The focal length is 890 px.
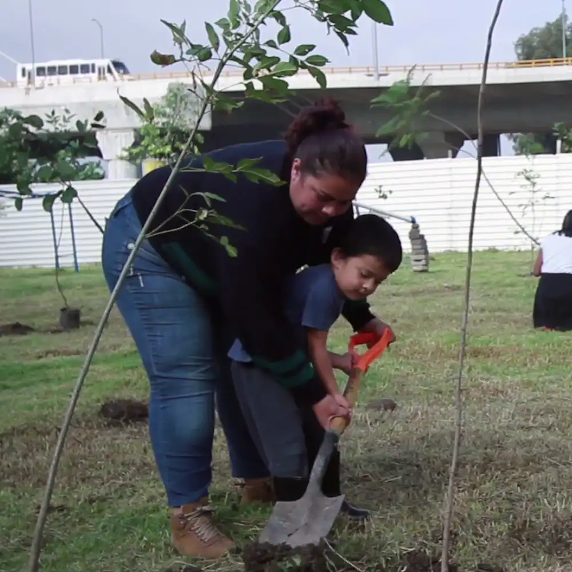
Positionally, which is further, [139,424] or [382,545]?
[139,424]

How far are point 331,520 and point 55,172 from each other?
1090 mm

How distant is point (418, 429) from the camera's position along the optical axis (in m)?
3.45

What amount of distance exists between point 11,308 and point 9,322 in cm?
159

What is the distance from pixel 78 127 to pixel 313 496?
1090mm

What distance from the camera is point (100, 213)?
18.0 meters

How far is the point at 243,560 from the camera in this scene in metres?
2.10

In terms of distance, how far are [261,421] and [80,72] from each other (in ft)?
104

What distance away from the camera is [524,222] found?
16.9 m

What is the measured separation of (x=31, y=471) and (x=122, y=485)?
1.32ft

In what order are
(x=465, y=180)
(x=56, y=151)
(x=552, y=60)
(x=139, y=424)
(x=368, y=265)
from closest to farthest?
(x=56, y=151)
(x=368, y=265)
(x=139, y=424)
(x=465, y=180)
(x=552, y=60)

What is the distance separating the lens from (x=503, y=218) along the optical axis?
17000mm

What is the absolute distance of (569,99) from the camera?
2342cm

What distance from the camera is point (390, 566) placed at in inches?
83.7

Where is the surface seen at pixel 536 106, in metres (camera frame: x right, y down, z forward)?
(6.56, -4.71, 23.42)

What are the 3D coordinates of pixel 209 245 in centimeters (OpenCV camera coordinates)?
(-19, -10, 221)

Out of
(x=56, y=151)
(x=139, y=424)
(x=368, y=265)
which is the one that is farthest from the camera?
(x=139, y=424)

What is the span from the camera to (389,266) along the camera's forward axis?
7.32 ft

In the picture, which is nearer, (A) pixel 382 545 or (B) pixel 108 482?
(A) pixel 382 545

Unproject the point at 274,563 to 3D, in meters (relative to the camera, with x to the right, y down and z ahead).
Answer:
(-0.03, 0.62, 2.01)

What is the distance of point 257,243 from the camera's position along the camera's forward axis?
2029 millimetres

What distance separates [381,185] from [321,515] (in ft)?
50.4
